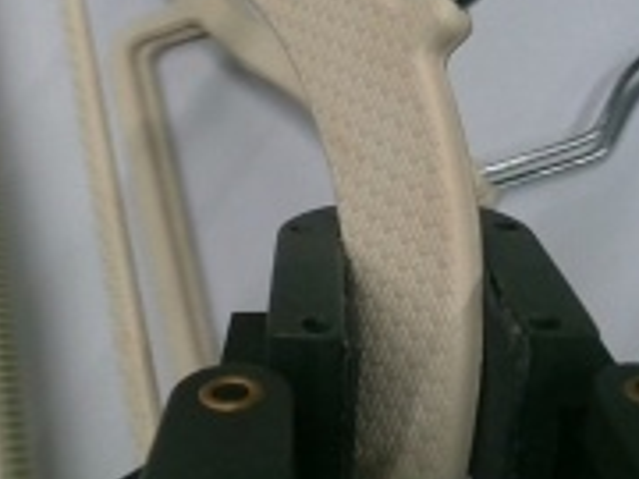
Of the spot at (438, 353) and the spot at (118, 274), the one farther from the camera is the spot at (118, 274).
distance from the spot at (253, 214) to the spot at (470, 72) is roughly 62 millimeters
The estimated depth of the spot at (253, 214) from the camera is 179 millimeters.
